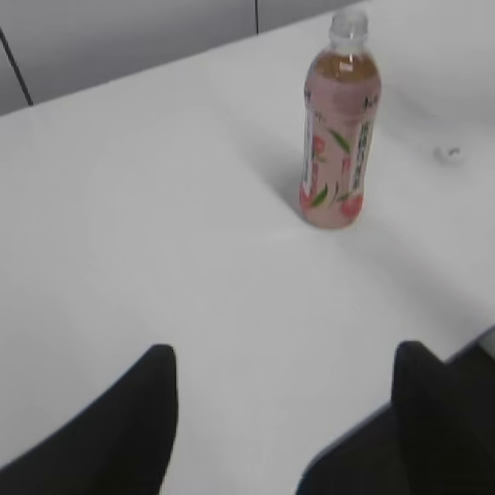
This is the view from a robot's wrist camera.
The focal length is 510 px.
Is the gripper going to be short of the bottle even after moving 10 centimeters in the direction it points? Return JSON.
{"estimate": true}
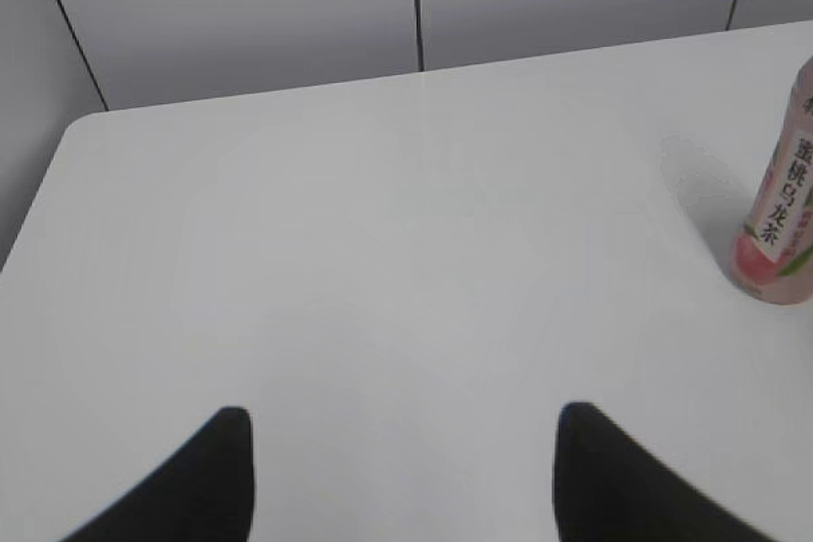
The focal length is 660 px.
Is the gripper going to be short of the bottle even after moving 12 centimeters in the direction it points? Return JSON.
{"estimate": true}
